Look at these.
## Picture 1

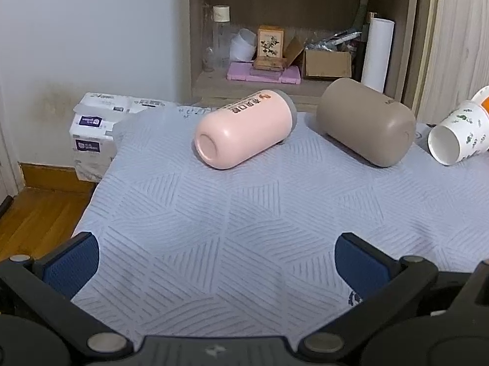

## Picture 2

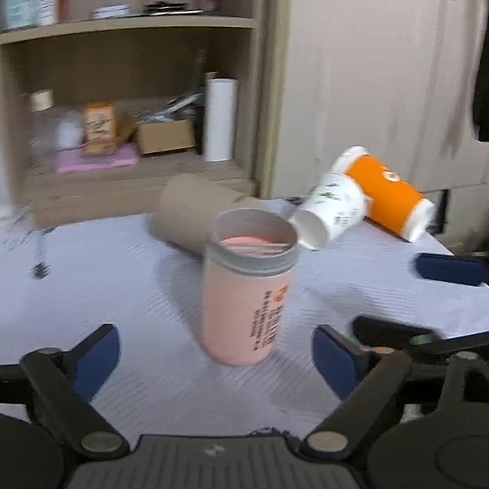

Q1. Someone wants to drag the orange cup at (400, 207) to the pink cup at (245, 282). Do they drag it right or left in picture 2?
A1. Left

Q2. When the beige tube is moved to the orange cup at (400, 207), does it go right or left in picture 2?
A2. Right

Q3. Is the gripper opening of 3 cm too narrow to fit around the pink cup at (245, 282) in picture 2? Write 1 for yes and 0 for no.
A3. 1

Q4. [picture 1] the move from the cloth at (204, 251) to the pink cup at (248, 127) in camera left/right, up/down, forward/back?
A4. 4.2 cm right, 10.3 cm up and 8.7 cm forward

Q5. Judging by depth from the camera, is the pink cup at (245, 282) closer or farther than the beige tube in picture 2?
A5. Closer

